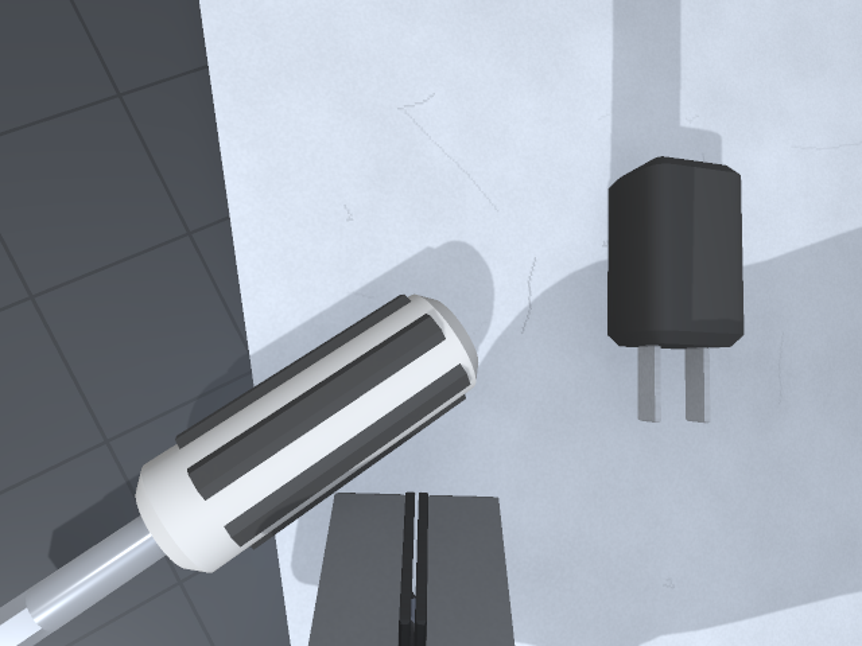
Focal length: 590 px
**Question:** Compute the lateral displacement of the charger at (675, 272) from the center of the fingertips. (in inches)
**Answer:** Right: 2.1 in

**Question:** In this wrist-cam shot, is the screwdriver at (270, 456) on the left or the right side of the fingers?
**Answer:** Left

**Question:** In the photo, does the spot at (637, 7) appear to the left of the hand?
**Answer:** No

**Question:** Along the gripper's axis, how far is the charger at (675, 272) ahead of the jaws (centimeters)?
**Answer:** 3.7 cm

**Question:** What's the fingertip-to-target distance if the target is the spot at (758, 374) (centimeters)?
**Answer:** 10.0 cm

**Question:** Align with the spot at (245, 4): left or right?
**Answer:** Left

